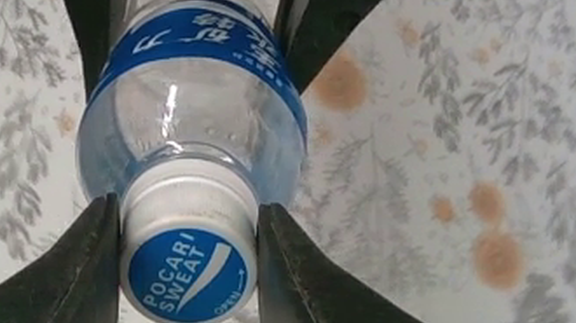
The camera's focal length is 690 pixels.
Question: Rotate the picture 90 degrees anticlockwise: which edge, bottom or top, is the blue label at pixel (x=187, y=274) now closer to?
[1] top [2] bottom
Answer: 2

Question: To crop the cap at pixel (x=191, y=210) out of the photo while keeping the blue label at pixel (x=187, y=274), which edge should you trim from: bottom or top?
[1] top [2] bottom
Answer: 1

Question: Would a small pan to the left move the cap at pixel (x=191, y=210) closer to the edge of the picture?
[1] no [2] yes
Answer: 1

